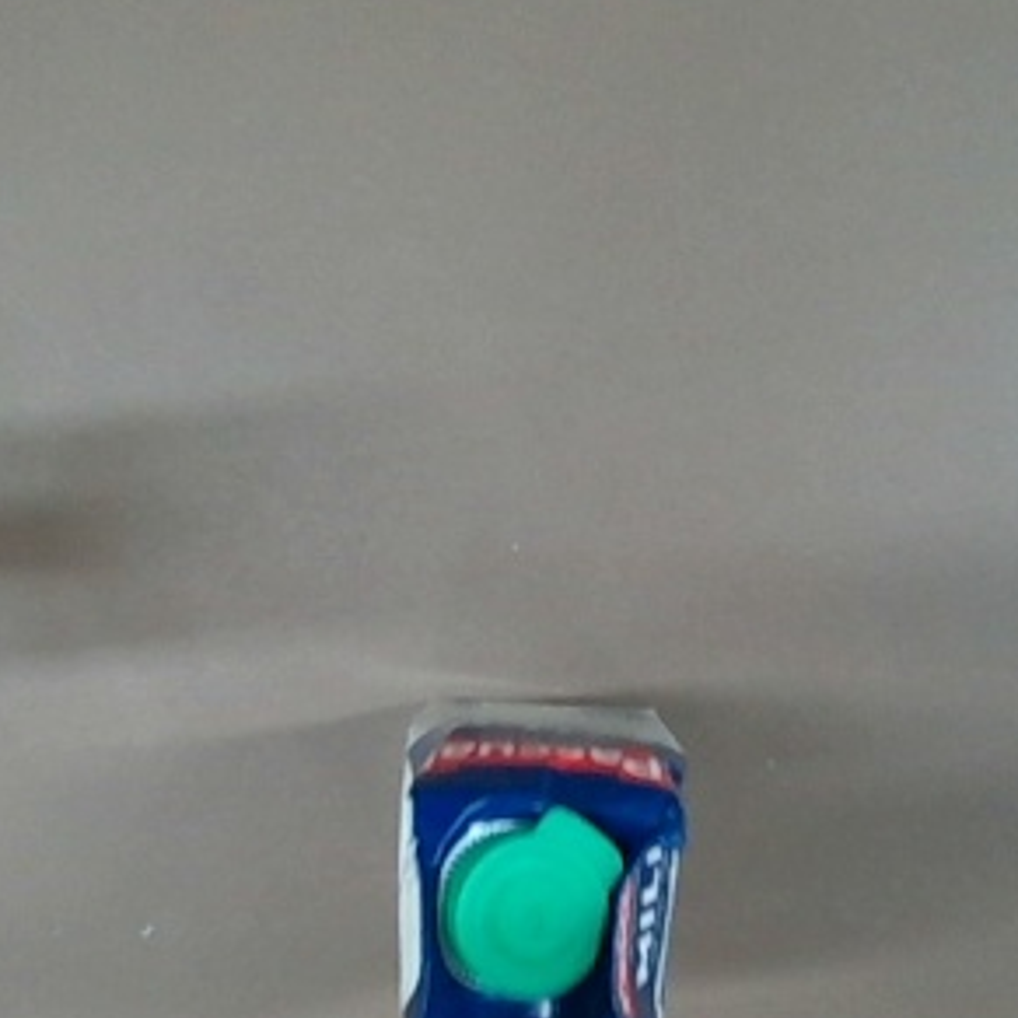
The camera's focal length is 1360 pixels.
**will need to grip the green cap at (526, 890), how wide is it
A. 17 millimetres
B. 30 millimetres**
B

